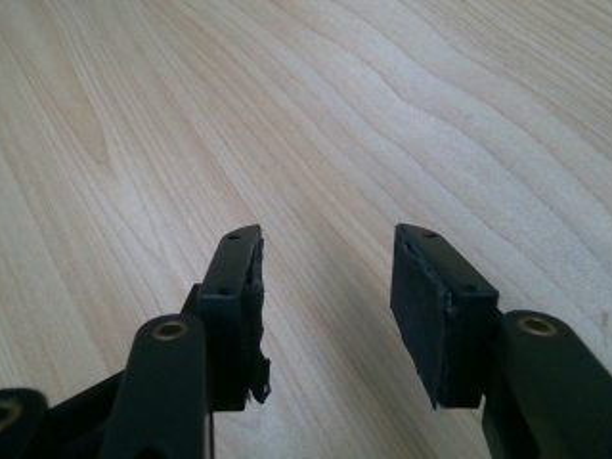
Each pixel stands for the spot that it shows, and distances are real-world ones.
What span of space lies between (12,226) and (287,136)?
0.12m

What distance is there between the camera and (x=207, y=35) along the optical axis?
17.9 centimetres

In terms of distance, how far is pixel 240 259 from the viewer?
0.08 meters

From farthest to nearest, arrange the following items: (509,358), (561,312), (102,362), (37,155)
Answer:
(37,155), (102,362), (561,312), (509,358)

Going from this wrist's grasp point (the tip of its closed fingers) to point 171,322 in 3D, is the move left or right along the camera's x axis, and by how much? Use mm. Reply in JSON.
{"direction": "left", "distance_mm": 28}

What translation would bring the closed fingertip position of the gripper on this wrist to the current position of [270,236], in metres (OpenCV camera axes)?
(-0.018, -0.004, 0.037)

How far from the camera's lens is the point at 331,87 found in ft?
0.53

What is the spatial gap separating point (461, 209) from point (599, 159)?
0.05 m

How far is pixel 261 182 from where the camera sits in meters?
0.15

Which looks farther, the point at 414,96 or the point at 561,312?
the point at 414,96

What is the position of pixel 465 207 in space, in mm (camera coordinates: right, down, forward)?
(53, -7, 140)

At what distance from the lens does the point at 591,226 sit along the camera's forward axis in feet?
0.43

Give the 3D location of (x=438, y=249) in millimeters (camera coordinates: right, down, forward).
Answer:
(27, 4, 85)

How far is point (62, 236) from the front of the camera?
166mm

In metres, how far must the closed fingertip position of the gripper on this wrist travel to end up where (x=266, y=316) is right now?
0.04

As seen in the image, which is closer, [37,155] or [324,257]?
[324,257]

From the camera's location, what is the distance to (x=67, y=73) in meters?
0.19

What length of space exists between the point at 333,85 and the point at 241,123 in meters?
0.04

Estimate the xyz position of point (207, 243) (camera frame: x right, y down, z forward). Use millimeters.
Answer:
(-36, 5, 152)

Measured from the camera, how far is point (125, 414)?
5.0 centimetres

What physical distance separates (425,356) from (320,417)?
6.2cm

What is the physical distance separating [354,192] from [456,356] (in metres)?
0.08

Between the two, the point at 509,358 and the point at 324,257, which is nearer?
the point at 509,358

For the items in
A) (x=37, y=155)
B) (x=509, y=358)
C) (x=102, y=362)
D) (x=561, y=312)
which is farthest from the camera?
(x=37, y=155)

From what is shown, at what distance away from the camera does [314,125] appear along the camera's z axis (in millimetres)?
158

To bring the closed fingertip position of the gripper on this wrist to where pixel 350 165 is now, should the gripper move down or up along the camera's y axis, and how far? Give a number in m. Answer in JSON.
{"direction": "up", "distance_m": 0.030}

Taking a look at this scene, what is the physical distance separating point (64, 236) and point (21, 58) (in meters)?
0.10
